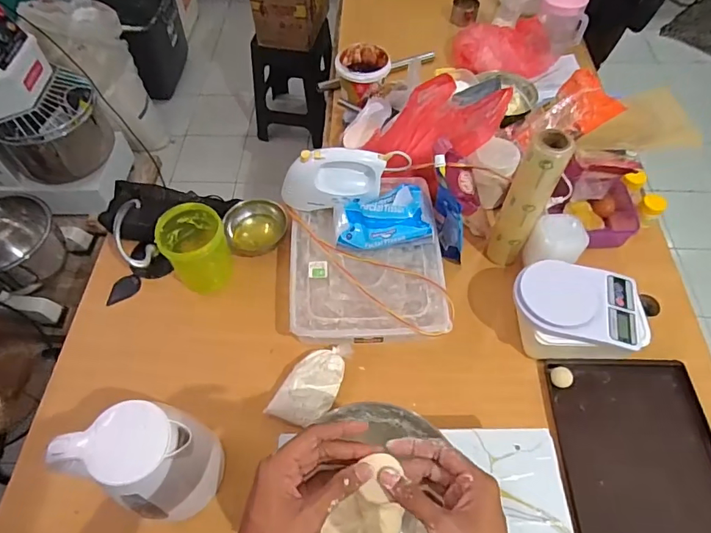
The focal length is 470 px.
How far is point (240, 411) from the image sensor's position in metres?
0.799

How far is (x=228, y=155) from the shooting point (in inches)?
81.97

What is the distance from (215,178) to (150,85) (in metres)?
0.507

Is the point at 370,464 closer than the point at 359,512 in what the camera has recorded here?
Yes

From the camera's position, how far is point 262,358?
858 mm

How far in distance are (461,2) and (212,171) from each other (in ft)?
3.901

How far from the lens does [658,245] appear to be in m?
0.978

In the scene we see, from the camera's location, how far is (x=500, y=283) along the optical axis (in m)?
0.941

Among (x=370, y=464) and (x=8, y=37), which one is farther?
(x=8, y=37)

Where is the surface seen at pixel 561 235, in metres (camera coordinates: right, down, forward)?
(0.364, -0.054, 0.848)

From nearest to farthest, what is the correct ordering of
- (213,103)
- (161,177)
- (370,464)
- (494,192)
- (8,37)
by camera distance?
(370,464)
(494,192)
(8,37)
(161,177)
(213,103)

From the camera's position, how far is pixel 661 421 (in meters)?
0.805

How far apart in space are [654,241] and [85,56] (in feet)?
6.062

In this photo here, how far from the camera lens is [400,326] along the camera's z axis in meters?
0.834

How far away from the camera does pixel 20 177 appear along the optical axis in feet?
5.045

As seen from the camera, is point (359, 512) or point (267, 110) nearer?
point (359, 512)

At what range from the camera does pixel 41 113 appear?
58.16 inches

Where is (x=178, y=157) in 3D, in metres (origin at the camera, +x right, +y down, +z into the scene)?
(-0.780, -0.479, 2.048)

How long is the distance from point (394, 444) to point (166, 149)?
1.946 meters

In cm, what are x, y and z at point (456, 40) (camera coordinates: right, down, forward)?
(28.0, -63.1, 132.7)

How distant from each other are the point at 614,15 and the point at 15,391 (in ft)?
6.805

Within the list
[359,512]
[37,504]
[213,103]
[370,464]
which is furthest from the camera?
[213,103]

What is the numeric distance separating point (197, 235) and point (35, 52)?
997 millimetres
